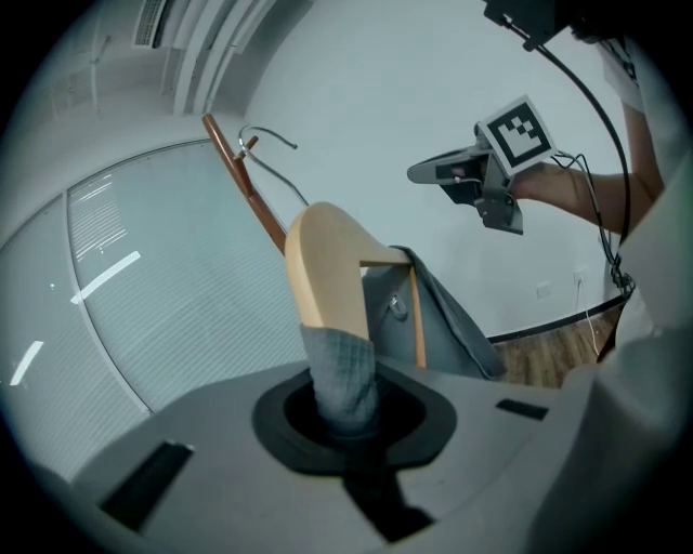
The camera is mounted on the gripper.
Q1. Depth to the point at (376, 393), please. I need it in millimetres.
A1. 75 mm.

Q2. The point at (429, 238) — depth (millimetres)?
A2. 728 mm.

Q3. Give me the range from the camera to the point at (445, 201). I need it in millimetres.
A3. 609 mm.

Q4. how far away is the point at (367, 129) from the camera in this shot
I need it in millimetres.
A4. 592 mm.

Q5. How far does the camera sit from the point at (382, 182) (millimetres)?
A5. 706 mm.

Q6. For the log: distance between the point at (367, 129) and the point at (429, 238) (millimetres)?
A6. 589 mm.

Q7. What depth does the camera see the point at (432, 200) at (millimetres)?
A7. 635 mm.

